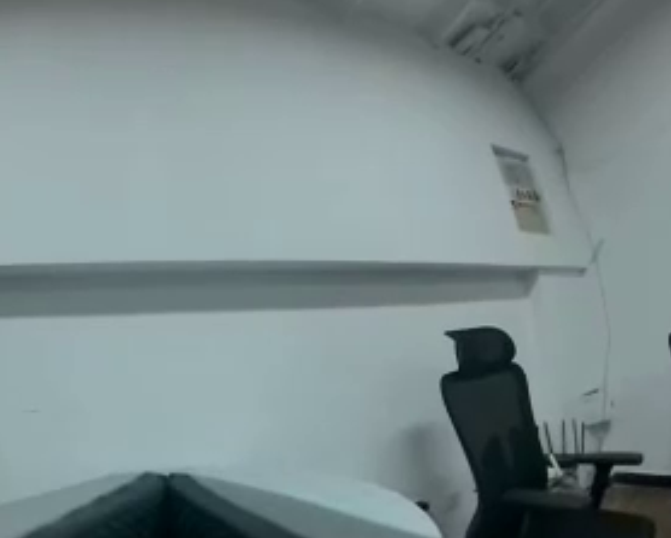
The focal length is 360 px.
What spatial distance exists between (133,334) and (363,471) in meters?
1.15

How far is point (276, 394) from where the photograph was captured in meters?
1.42

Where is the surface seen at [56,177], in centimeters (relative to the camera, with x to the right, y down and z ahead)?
(-95.2, -35.9, 101.3)

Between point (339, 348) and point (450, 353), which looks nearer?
point (339, 348)

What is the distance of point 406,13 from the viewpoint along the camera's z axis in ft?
7.90

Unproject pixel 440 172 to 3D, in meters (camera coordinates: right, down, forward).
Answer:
(0.580, -0.510, 2.087)

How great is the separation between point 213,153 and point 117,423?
44.21 inches

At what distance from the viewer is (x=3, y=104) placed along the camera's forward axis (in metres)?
0.96

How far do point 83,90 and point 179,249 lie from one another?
0.82 m

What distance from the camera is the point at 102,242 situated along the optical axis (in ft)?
3.44

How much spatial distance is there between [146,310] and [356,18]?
2.22 m

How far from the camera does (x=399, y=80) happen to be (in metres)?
2.19

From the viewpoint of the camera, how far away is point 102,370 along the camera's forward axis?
107.1 centimetres

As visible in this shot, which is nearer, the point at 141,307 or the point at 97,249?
the point at 97,249

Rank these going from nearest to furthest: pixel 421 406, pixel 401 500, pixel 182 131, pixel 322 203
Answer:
pixel 401 500, pixel 182 131, pixel 322 203, pixel 421 406

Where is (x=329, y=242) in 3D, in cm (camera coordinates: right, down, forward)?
(-2.2, -10.8, 154.8)

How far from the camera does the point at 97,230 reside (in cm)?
104.9

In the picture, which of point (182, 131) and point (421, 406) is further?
point (421, 406)

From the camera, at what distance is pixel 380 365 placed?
1723 millimetres

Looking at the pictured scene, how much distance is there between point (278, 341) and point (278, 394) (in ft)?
0.70

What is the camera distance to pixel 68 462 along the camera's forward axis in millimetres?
920

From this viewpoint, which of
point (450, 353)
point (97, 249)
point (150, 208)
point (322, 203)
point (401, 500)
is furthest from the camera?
point (450, 353)

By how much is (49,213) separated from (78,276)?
26.9 cm
